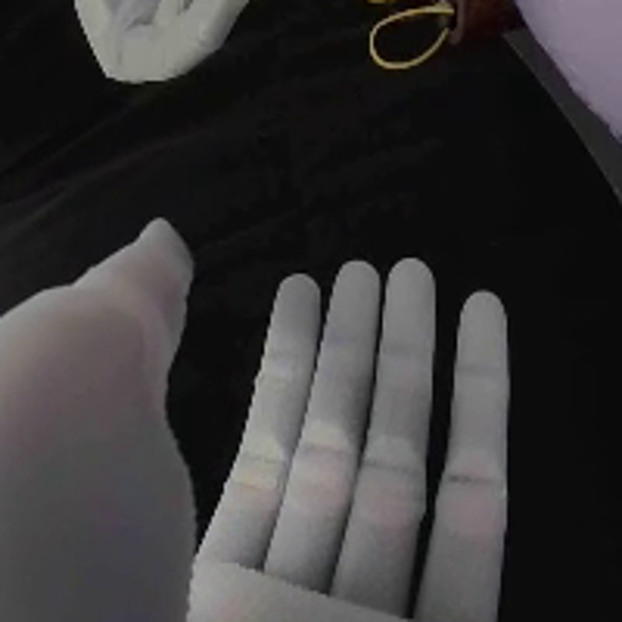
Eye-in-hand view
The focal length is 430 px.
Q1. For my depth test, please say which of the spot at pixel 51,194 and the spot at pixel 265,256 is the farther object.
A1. spot at pixel 51,194

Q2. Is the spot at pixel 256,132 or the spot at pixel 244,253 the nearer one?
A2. spot at pixel 244,253

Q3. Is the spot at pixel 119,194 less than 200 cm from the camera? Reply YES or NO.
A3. YES.

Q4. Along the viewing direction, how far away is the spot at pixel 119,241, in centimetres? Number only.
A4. 99.0

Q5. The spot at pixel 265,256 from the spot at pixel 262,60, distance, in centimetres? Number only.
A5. 56.7

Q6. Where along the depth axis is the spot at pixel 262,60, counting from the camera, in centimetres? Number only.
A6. 111.4

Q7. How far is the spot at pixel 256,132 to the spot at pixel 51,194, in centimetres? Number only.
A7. 79.8

